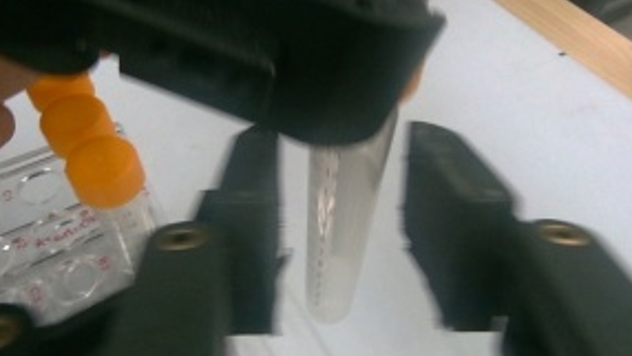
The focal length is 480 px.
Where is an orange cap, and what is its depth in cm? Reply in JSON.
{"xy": [102, 162], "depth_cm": 13.8}
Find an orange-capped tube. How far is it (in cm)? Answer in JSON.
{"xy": [56, 91], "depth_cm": 15.4}
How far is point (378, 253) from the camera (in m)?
0.264
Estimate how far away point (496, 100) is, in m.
0.347
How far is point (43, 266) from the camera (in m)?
0.235
